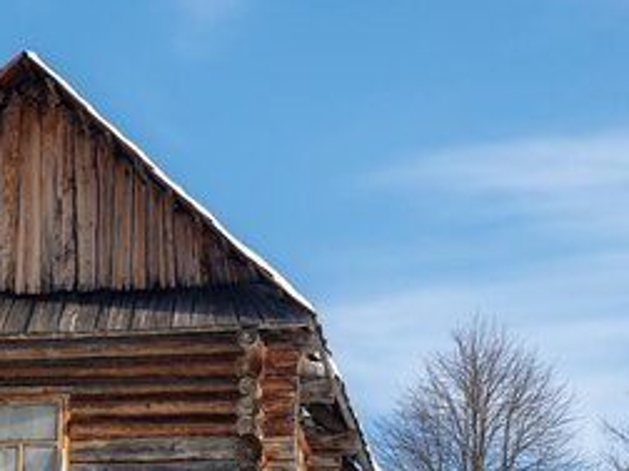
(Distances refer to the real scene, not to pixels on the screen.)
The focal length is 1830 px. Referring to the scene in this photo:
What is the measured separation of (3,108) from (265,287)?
388 cm

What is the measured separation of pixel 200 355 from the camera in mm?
20518

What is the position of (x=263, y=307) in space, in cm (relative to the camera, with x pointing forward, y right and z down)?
(2043, -57, 81)

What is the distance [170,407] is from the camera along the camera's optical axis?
67.1 feet

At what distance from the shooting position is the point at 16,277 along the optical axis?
21288mm

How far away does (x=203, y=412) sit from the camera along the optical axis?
20.4 metres

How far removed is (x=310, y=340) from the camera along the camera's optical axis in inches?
807

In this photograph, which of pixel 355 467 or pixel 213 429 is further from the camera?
pixel 355 467

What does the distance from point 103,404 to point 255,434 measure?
180 centimetres

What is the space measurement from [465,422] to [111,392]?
25.6 m

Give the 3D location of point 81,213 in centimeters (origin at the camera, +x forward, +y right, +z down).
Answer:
(2145, -273, -26)

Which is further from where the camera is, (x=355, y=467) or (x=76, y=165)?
(x=355, y=467)

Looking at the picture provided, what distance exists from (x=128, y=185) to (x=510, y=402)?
25.3 meters

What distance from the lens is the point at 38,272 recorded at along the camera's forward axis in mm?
21273

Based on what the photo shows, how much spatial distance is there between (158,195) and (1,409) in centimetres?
307

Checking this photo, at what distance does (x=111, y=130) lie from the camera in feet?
69.9

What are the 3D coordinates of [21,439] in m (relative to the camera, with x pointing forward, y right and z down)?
(20.47, -3.29, 2.29)

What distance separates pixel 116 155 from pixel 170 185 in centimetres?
89

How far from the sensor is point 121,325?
20.2 metres

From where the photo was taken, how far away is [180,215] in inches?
839
